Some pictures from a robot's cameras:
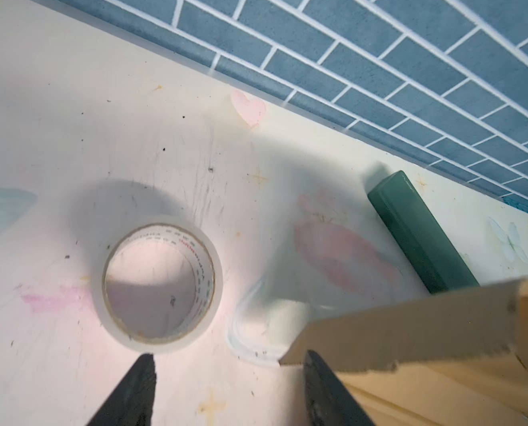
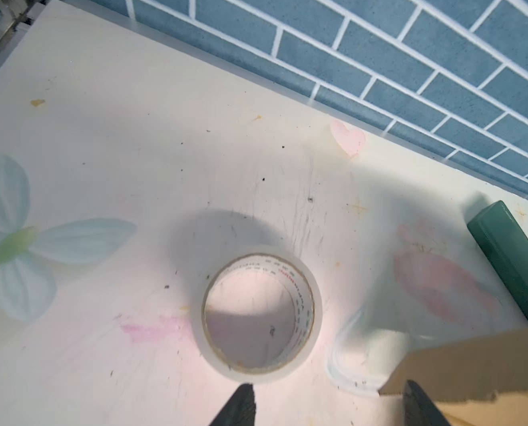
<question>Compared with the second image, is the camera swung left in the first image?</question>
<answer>no</answer>
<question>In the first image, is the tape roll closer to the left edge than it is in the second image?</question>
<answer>yes</answer>
